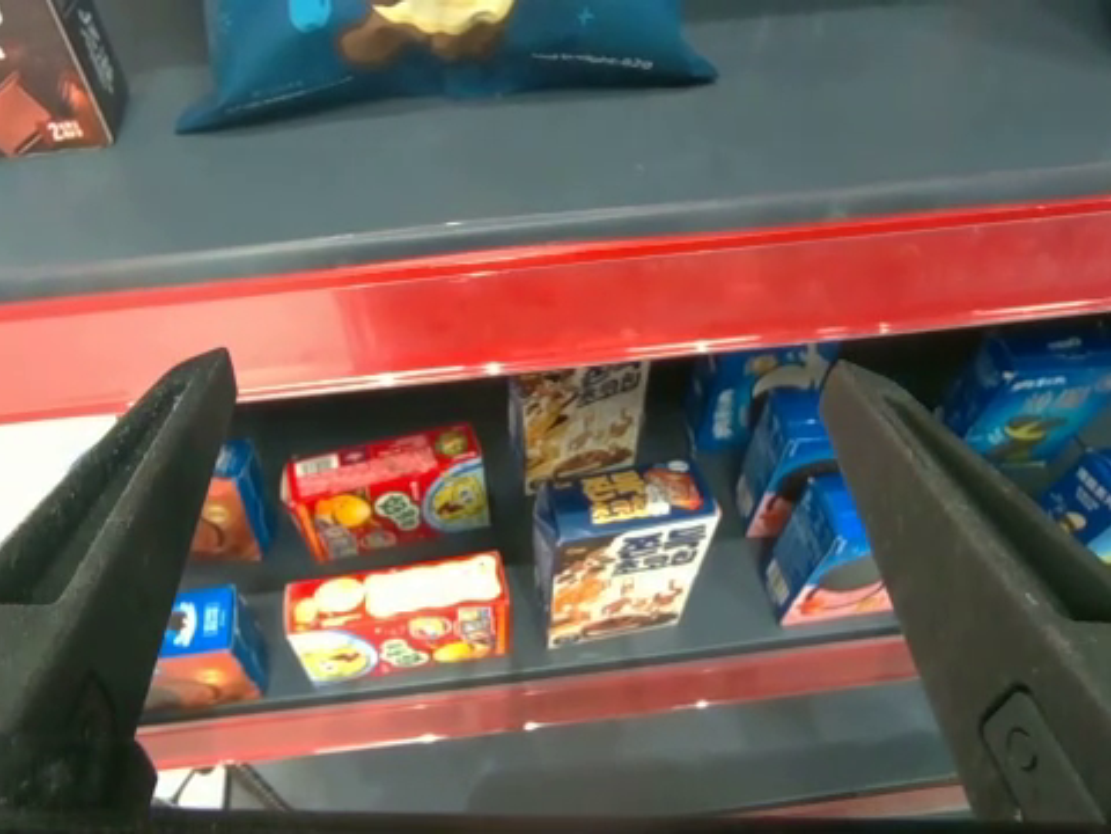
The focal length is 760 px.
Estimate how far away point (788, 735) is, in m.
0.831
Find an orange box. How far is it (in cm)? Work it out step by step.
Pixel: (408, 617)
Opposite edges: (288, 636), (507, 602)
Span in the image = √((507 - 288)² + (636 - 602)²) = 222 px
Real span ≈ 15.4 cm
Distance from the camera = focal length × real span / span in the image = 760 × 15.4 / 222 = 52.7 cm
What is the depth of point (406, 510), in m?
0.621
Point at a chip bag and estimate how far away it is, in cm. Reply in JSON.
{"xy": [311, 56], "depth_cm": 25.9}
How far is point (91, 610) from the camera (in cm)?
7.8
